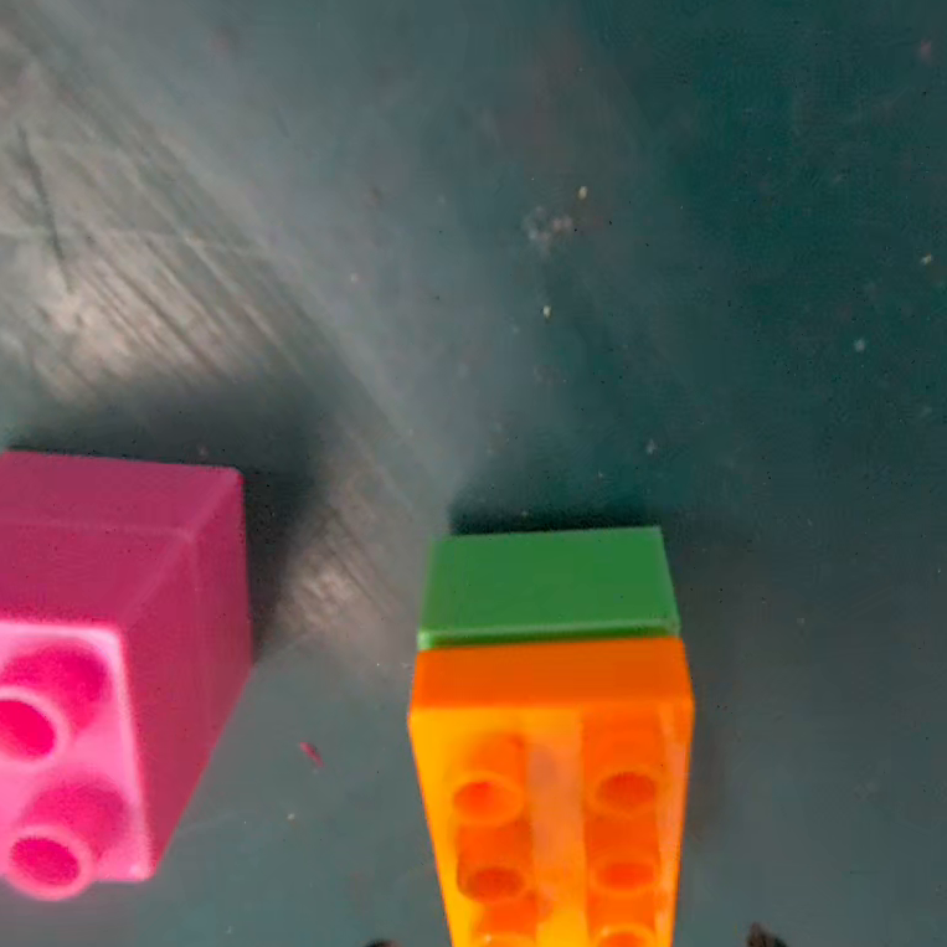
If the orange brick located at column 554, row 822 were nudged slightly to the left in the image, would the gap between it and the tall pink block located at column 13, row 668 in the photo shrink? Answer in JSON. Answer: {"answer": "yes"}
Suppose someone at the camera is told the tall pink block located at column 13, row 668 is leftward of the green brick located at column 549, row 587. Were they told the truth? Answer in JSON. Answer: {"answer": "yes"}
